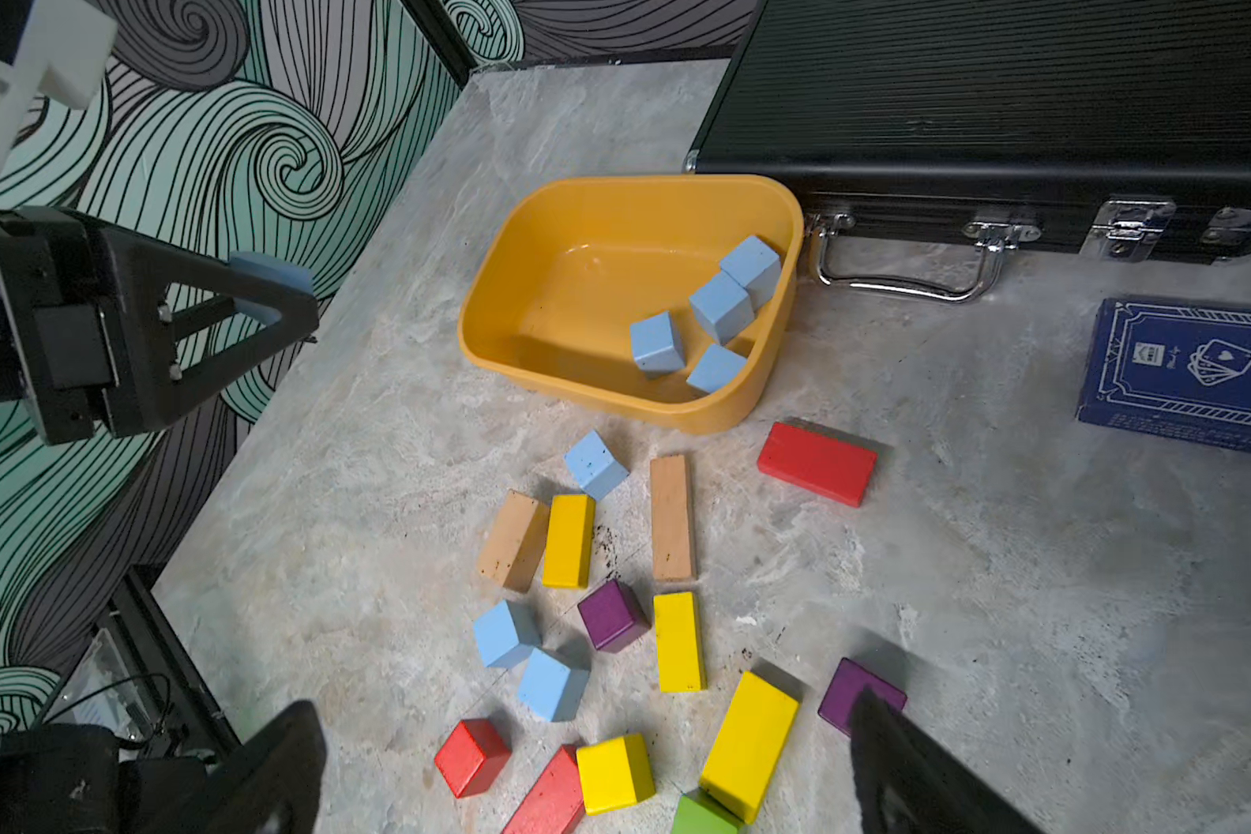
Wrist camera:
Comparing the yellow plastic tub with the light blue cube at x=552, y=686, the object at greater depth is the yellow plastic tub.
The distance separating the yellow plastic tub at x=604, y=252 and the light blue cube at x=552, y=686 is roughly 12.8 inches.
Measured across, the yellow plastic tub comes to 6.8 inches.
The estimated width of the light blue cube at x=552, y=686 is 1.5 inches.
